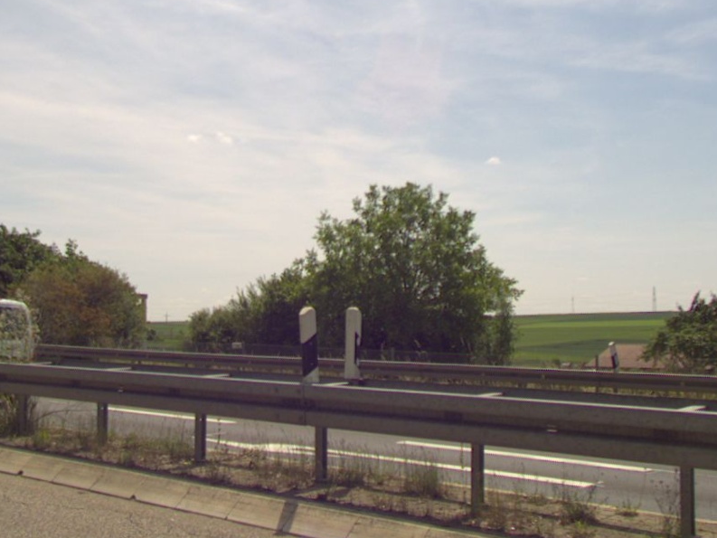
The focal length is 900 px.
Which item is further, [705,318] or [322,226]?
[705,318]

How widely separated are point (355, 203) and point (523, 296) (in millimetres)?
9040

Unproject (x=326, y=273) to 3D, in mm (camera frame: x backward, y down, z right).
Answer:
(-40764, 187, -1493)

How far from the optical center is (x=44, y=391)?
8.27 metres

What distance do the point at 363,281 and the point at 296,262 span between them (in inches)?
144

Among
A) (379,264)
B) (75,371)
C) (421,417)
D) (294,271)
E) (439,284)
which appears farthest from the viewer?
(294,271)

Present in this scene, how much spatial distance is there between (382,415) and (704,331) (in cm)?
4251

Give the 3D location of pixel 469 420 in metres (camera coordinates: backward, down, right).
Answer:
(-5.80, 0.93, 0.69)

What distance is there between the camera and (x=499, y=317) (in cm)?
3833

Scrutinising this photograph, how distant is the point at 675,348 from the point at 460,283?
12208 mm

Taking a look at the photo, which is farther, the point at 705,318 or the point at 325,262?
the point at 705,318

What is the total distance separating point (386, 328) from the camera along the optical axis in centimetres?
4015

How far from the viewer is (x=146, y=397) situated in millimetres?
7466

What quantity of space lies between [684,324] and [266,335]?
21.2 m

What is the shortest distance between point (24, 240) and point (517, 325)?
2356 cm

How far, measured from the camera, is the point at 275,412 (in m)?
6.68

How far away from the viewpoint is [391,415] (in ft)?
20.0

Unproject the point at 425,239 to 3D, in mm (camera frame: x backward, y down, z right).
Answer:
(-39931, -1275, 2840)

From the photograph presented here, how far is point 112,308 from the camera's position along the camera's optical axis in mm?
32972

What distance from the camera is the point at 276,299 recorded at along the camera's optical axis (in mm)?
47667

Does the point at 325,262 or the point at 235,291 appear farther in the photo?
the point at 235,291

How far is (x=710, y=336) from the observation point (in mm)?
44666

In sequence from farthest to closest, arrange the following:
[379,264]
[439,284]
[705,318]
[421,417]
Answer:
1. [705,318]
2. [439,284]
3. [379,264]
4. [421,417]
